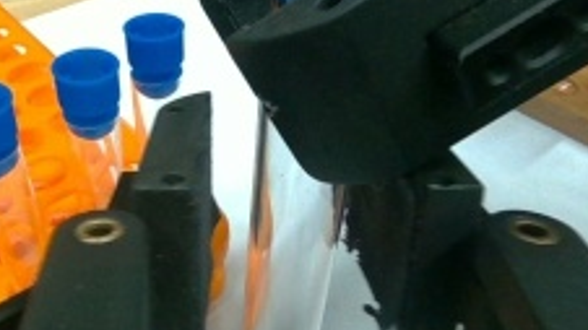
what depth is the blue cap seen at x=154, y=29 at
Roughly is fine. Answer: The z-distance from the camera to the blue cap seen at x=154, y=29 is 15 centimeters.
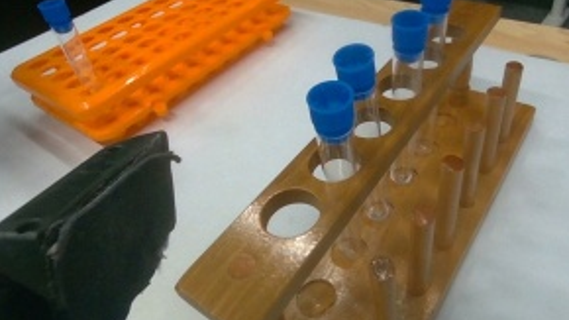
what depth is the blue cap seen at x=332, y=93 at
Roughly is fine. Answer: The z-distance from the camera to the blue cap seen at x=332, y=93 is 15 centimeters.
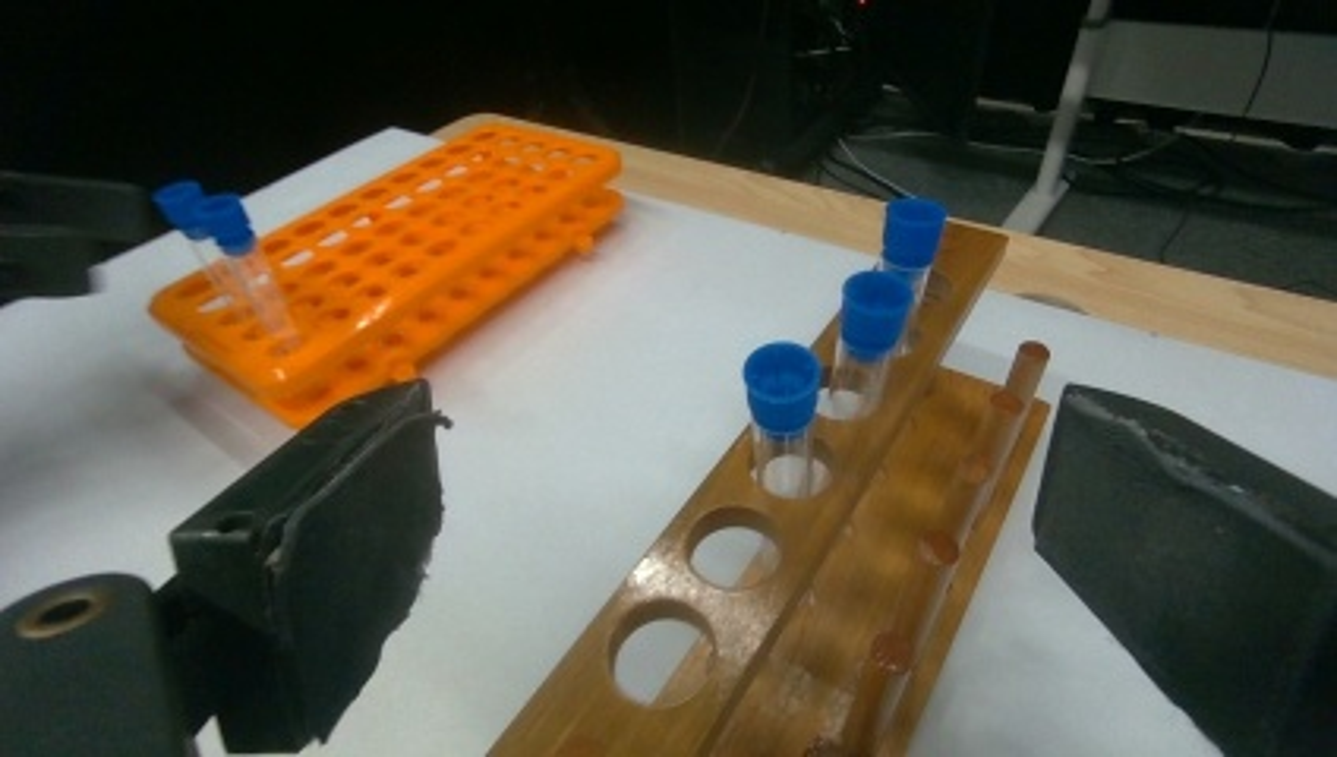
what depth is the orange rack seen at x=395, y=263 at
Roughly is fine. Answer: The z-distance from the camera to the orange rack seen at x=395, y=263 is 35 centimeters.
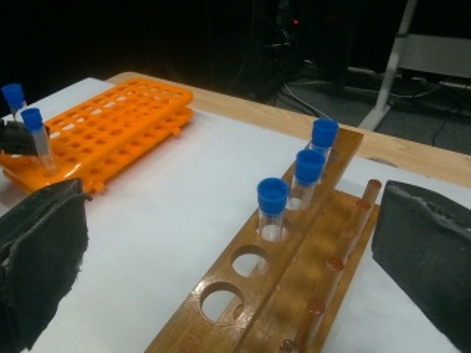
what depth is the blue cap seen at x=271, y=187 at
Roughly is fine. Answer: The z-distance from the camera to the blue cap seen at x=271, y=187 is 17 centimeters.
